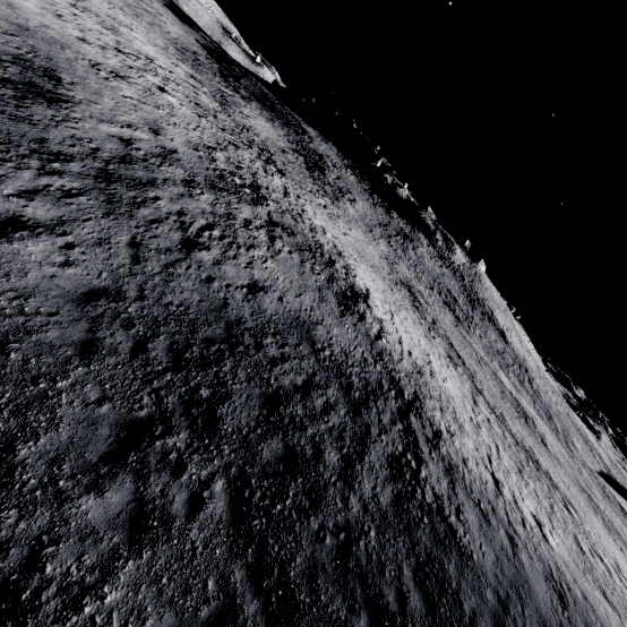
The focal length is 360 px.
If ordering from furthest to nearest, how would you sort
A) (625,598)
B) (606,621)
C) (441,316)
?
(441,316), (625,598), (606,621)

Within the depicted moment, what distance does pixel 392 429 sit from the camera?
14487mm

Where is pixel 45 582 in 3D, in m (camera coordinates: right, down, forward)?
(-4.08, 4.10, 5.53)

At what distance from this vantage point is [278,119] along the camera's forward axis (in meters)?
63.8

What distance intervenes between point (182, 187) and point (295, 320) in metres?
8.23

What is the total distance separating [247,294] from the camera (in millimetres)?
14425

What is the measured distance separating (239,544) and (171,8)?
105278mm

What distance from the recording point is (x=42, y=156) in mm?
11918

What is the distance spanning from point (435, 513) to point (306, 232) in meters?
19.2

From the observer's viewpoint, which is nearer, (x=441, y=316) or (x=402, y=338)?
(x=402, y=338)

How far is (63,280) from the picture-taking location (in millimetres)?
9432

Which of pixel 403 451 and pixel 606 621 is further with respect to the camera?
pixel 606 621

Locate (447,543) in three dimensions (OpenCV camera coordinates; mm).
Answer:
(4342, 7451, 11597)

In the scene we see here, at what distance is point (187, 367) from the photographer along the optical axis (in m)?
10.0

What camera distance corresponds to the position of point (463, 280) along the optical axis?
78881 millimetres

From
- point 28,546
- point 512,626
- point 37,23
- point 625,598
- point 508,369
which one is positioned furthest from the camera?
point 508,369

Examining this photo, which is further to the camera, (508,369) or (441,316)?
(508,369)

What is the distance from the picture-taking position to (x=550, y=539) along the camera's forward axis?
691 inches

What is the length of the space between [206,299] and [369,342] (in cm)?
977

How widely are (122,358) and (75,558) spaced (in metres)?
4.30

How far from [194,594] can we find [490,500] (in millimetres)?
13910

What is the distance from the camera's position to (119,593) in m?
5.95

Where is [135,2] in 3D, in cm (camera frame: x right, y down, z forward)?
(-2326, -4057, 4794)
